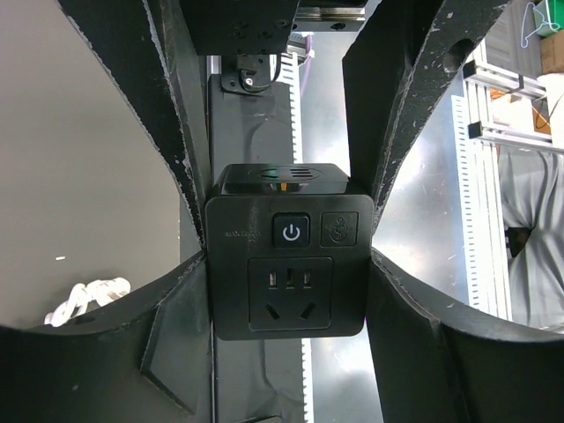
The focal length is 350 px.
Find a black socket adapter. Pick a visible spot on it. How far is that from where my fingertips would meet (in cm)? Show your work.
Where the fingertips would meet: at (288, 256), depth ≈ 14.9 cm
Black socket adapter: at (288, 226), depth ≈ 12.0 cm
Ahead = object depth - fingertip depth = 12.0 - 14.9 = -2.9 cm
Right of the fingertips ≈ 0.0 cm
Down from the fingertips ≈ -1.4 cm
Straight-line distance = √(ahead² + right² + down²) = √((-2.9)² + 0.0² + (-1.4)²) = 3.2 cm
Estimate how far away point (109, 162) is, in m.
0.374
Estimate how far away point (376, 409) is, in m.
0.503
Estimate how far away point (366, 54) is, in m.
0.123
